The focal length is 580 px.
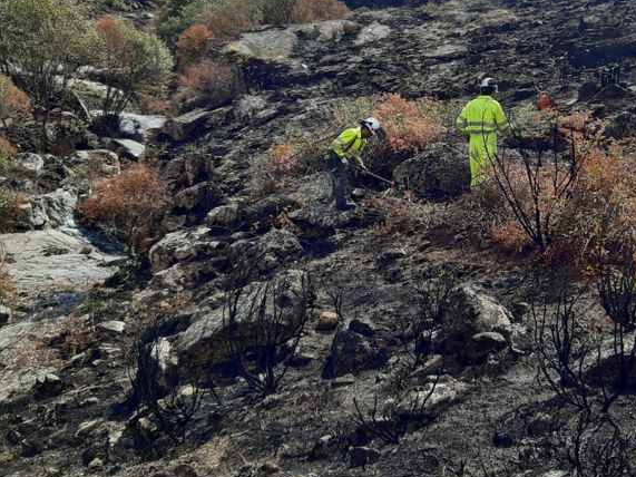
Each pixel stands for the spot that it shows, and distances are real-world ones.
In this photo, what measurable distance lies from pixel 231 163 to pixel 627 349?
406 inches

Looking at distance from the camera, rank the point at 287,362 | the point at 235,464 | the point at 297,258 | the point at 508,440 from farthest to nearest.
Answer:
the point at 297,258, the point at 287,362, the point at 235,464, the point at 508,440

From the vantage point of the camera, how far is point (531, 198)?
678 cm

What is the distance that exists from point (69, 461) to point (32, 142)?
35.2 feet

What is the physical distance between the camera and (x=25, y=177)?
1224 centimetres

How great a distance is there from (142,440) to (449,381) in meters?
2.57

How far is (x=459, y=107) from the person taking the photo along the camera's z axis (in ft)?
39.7

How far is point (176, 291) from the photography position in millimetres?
8628

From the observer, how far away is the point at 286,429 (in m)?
4.73

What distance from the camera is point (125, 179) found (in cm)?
1217

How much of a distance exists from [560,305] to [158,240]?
25.1 ft

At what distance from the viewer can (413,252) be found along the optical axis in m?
7.42

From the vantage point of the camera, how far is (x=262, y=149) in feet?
44.1

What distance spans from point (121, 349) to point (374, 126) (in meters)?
4.64

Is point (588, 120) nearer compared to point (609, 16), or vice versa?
point (588, 120)

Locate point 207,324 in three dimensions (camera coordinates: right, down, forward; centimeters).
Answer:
(-106, 84, 621)

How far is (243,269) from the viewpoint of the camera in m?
8.22

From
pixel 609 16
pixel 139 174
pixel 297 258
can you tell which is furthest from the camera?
pixel 609 16

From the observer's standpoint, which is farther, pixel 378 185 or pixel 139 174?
pixel 139 174

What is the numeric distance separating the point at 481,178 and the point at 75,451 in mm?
5421

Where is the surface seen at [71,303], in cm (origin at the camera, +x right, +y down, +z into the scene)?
(-343, 88, 911)

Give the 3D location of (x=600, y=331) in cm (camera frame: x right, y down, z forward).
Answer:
(228, 75, 450)
